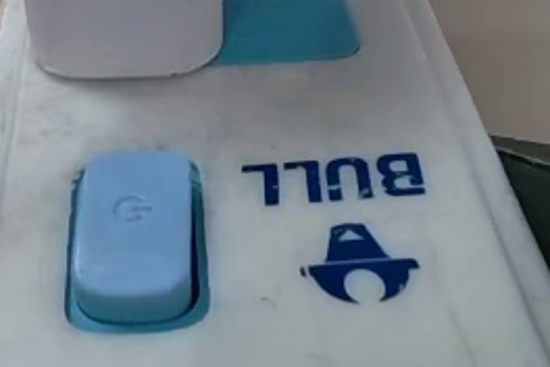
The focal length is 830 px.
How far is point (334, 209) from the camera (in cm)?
7.6
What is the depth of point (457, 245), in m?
0.073
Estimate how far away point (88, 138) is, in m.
0.085
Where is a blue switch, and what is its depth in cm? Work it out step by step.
Position in the image: (132, 257)
Edge pixels: (73, 237), (192, 237)
Size in the image = 192 - 73 = 119 px
Physical size ~ 1.0 cm
Depth = focal length * physical size / size in the image = 830 * 1.0 / 119 = 7.0 cm
